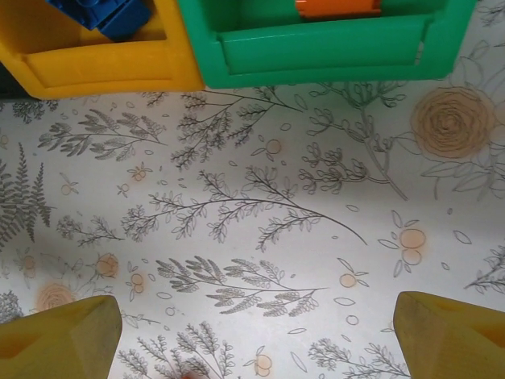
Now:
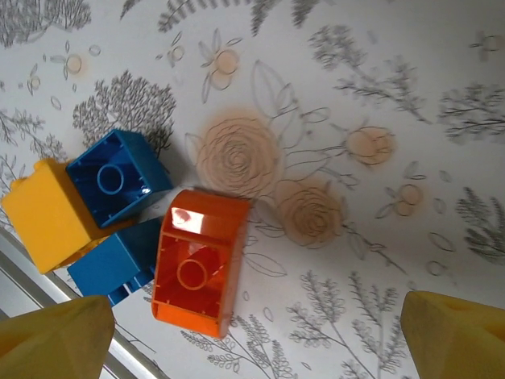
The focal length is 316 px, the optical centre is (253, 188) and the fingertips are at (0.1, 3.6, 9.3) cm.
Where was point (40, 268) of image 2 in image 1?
out of view
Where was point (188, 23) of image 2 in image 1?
[4, 253]
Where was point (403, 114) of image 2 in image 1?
[111, 241]
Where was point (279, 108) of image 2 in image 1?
[61, 271]
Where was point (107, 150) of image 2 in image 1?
out of view
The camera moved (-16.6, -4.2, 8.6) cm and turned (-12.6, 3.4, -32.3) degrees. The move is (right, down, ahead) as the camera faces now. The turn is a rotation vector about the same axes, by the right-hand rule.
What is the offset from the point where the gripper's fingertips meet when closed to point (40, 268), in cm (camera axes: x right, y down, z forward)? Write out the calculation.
Match in image 1: out of view, so can't triangulate
Depth by eye ≈ 13.6 cm
Right of the camera = (x - centre x) × depth / focal length = (40 - 253) × 13.6 / 316 = -9.2 cm
Down from the camera = (y - centre y) × depth / focal length = (268 - 188) × 13.6 / 316 = 3.4 cm
From the fingertips = (right, down, depth) - fingertips = (-9.2, 3.4, 13.6) - (0.1, 3.6, 9.3) = (-9.3, -0.2, 4.3) cm
Would the fingertips close on that exact spot? no
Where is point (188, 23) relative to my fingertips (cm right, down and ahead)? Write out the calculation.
Match in image 1: (4, 253)
Lens distortion: small
Corrected for the turn = (4, 253) rotated by (12.6, -3.4, 32.3) degrees = (-11, 28)
Shift in x = -11 - 188 = -199 px
Pixels from centre = -11 - 253 = -264 px
Depth = (focal length × move right - pixels from centre × move ahead) / shift = (316 × (-16.6) - (-264) × 8.6) / (-199) = (-5245.6 - (-2270.4)) / (-199) = -2975.2 / (-199) = 15.0 cm
Right of the camera = (x - centre x) × depth / focal length = (188 - 253) × 15.0 / 316 = -3.1 cm
Down from the camera = (y - centre y) × depth / focal length = (23 - 188) × 15.0 / 316 = -7.8 cm
From the fingertips = (right, down, depth) - fingertips = (-3.1, -7.8, 15.0) - (0.1, 3.6, 9.3) = (-3.2, -11.4, 5.7) cm
Would the fingertips close on that exact spot? no
